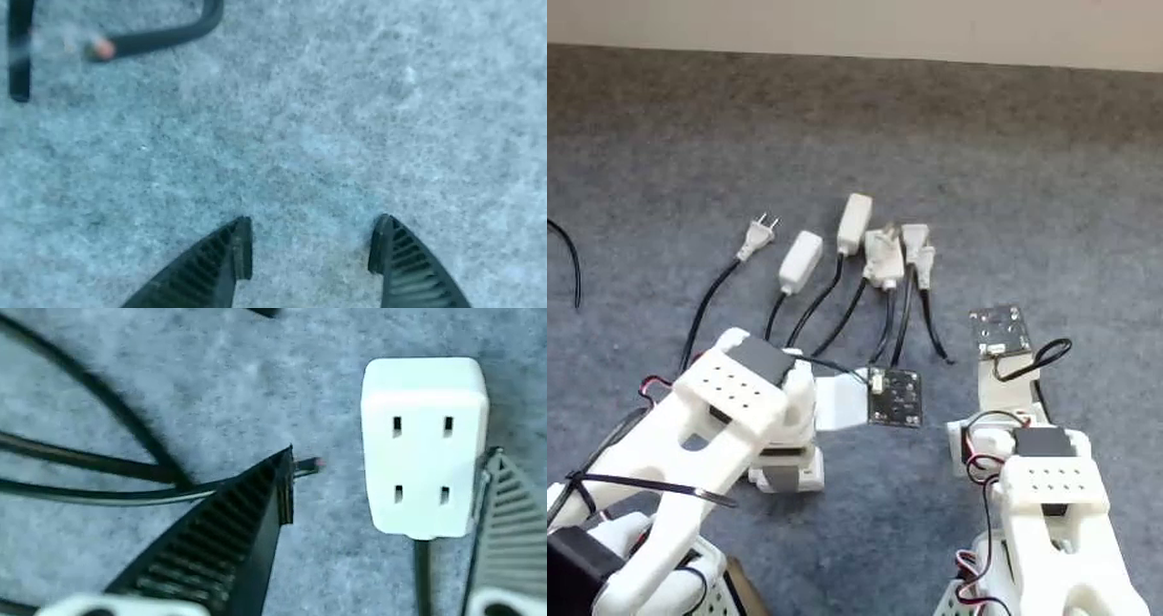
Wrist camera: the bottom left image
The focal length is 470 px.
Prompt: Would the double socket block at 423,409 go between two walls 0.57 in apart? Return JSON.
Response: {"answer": false}

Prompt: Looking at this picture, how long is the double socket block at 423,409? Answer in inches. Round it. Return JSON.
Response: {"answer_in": 2}

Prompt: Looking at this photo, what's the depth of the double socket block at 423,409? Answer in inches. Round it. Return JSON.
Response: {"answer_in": 4}

